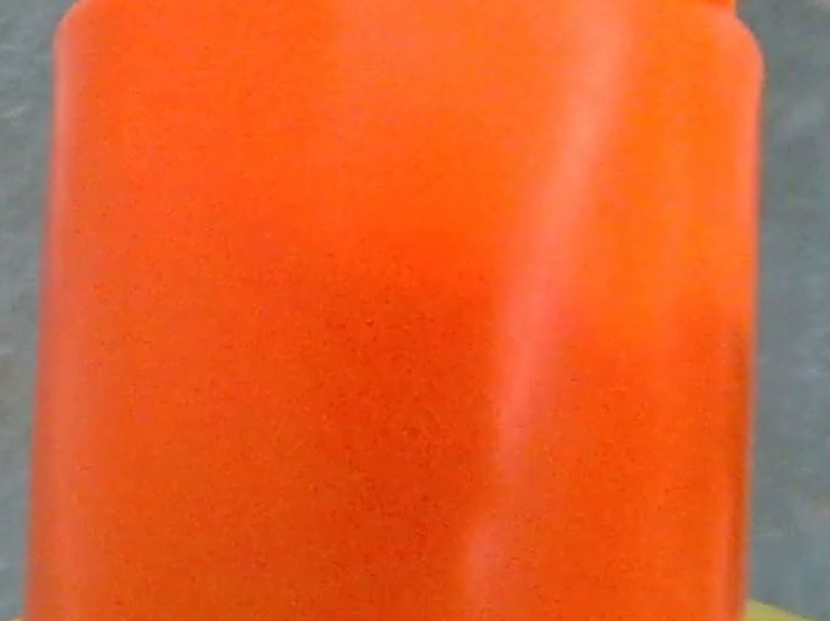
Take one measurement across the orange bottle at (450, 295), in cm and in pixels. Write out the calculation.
Actual span ≈ 4.7 cm
Edge pixels: (44, 282), (754, 306)
Span in the image = √((754 - 44)² + (306 - 282)²) = 710 px
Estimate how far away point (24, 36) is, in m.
0.483
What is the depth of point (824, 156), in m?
0.486
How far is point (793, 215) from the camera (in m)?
0.458
